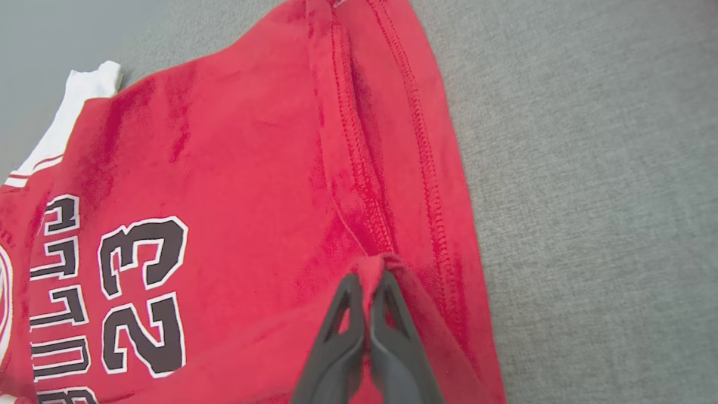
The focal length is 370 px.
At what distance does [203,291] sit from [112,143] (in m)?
0.115

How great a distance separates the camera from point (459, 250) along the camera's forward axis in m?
0.138

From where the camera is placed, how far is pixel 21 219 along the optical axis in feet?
0.968

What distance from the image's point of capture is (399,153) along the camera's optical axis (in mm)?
159

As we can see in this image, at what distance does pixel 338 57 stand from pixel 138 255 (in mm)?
153

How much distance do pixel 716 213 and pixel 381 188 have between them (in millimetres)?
110

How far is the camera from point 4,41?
65.7 cm

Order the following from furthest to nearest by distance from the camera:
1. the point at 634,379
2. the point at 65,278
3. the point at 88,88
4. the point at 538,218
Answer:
the point at 88,88 → the point at 65,278 → the point at 538,218 → the point at 634,379

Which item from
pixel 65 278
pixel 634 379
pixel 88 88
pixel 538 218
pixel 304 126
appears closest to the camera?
pixel 634 379

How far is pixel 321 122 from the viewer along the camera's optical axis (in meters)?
0.168

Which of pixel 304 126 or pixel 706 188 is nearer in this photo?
pixel 706 188

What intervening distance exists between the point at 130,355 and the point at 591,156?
236 mm

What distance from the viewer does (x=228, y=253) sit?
18.4cm

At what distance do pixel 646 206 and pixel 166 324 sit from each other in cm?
21.4

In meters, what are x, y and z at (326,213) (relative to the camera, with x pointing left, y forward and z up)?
(0.014, 0.164, -0.005)

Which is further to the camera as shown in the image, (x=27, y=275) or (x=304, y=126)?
(x=27, y=275)

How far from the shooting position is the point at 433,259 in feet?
0.456

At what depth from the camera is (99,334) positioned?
211mm

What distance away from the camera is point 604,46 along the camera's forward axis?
142mm

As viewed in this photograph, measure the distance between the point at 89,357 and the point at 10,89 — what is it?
2.645ft

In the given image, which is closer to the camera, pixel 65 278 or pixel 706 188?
pixel 706 188

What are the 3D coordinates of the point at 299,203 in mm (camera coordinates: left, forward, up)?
(27, 173, -1)

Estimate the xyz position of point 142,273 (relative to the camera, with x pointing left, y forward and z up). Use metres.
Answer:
(0.121, 0.206, -0.040)
